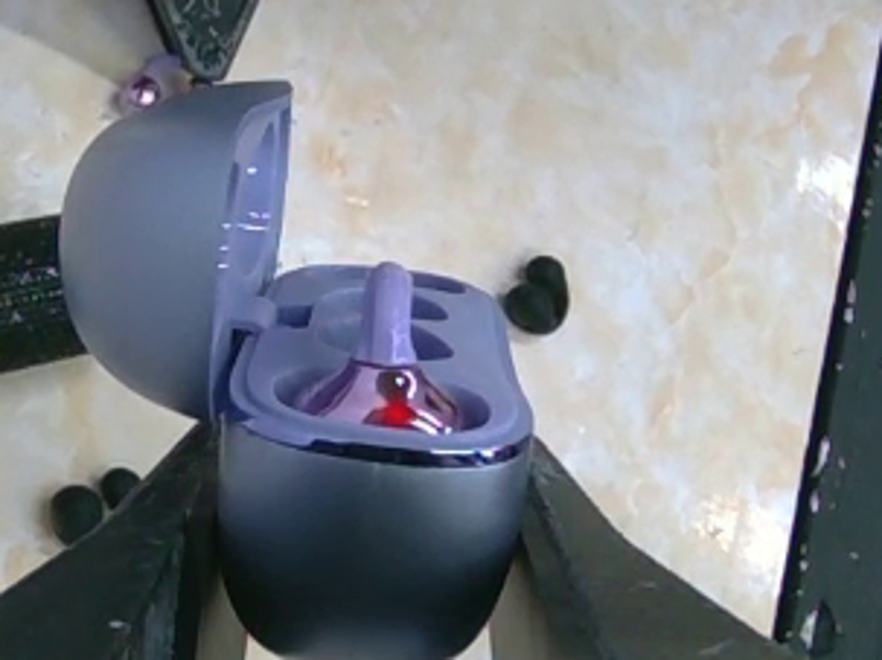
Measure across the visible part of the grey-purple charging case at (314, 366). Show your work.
True size ≈ 5.8 cm
Endpoints: (163, 102), (471, 640)
Size in the image = sqrt((471 - 163)^2 + (640 - 102)^2) = 620 px
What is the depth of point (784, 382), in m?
0.464
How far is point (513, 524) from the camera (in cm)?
10.9
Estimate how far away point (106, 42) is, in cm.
38.4
